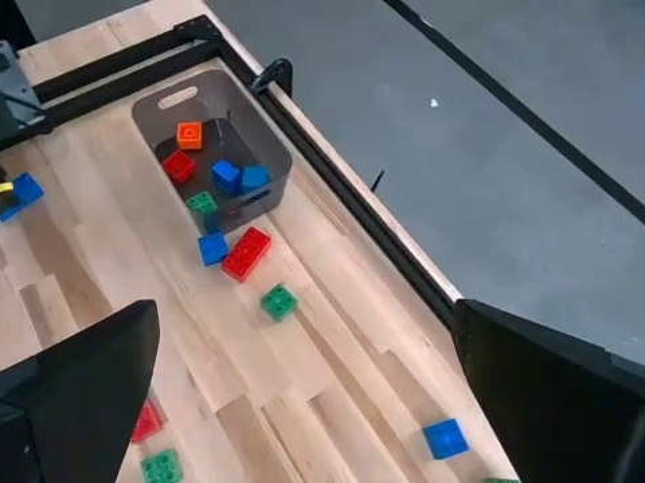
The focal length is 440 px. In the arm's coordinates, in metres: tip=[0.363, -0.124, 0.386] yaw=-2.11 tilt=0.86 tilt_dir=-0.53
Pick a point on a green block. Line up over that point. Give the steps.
Green block: pixel (277, 302)
Where the gripper would land: (283, 440)
Offset right in the image ≈ -0.005 m
Offset up in the image ≈ 0.145 m
Image right, in the arm's axes = (cos(yaw), sin(yaw)) = (cos(-2.11), sin(-2.11)) = (-0.513, -0.858)
Image up, in the arm's axes = (-sin(yaw), cos(yaw)) = (0.858, -0.513)
Move = offset right × image right + offset up × image up = -0.005 × (-0.513, -0.858) + 0.145 × (0.858, -0.513) = (0.127, -0.070) m
New position = tip + move = (0.363, -0.124) + (0.127, -0.070) = (0.490, -0.194) m
Length of the move = √(0.127² + (-0.070)²) = 0.145 m
Lined up already (within 0.02 m)? 0.145 ≥ 0.02, so no
